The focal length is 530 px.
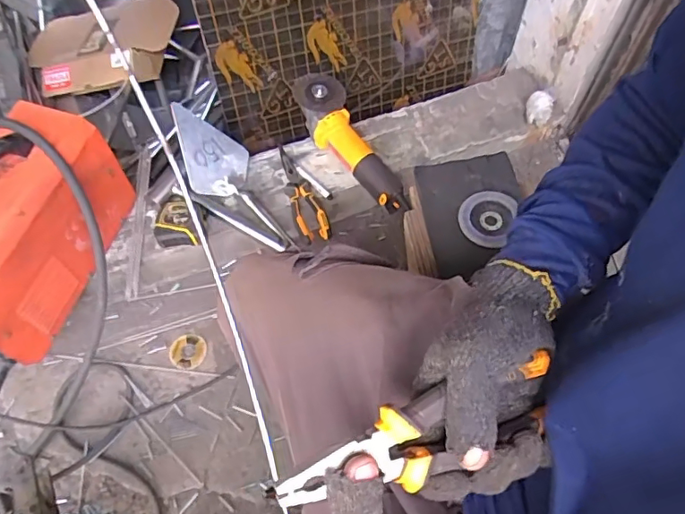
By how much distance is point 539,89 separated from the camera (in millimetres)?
1047

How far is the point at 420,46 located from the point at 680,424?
991 mm

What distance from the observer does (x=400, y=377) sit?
0.494 meters

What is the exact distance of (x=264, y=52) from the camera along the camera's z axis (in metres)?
0.973

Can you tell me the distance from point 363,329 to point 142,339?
55.7 cm

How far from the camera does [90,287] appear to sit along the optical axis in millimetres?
906

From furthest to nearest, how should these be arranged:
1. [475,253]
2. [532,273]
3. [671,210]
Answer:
[475,253] > [532,273] > [671,210]

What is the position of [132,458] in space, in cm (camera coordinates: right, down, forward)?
(-33.1, 31.8, 84.3)

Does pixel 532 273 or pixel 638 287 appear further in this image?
pixel 532 273

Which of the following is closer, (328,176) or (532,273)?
(532,273)

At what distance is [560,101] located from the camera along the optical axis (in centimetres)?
105.5

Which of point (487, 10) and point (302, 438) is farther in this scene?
point (487, 10)

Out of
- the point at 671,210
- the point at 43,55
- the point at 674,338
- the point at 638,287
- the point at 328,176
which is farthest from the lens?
the point at 43,55

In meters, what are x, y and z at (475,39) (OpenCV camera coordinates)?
(0.293, -0.477, 1.153)

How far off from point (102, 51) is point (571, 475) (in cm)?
131.4

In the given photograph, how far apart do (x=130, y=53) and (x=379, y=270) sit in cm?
93.4

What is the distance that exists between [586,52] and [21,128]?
0.925 meters

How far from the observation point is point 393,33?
3.390ft

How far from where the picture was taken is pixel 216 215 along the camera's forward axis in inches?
36.52

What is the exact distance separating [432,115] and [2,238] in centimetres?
77.3

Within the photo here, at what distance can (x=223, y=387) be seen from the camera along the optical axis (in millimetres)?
893

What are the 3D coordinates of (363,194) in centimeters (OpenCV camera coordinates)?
(4.1, -11.8, 100.1)

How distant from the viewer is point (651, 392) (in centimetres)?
23.8
